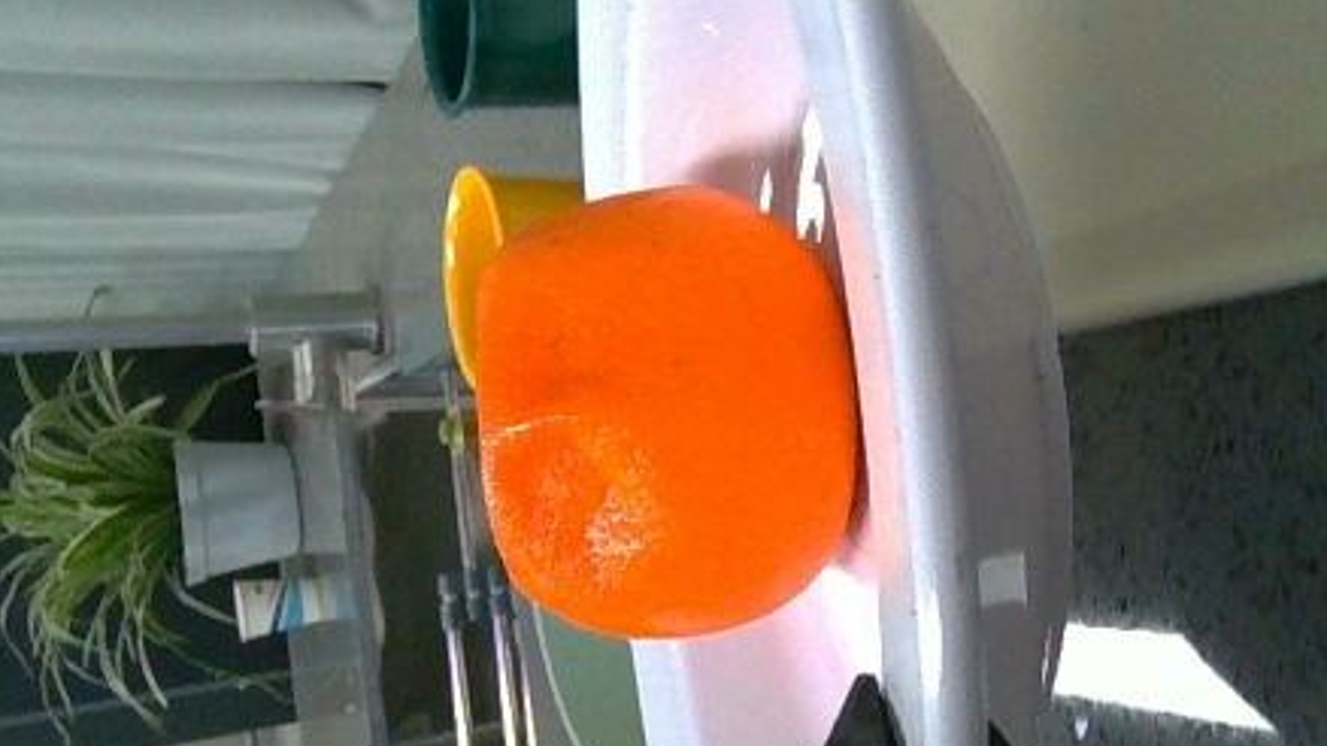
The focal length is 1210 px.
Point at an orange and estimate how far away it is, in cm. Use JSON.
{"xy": [668, 407], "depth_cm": 13.5}
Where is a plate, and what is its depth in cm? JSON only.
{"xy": [755, 62], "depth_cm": 18.4}
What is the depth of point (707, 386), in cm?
13.6
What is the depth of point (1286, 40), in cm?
19.2
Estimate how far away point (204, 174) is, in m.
1.009
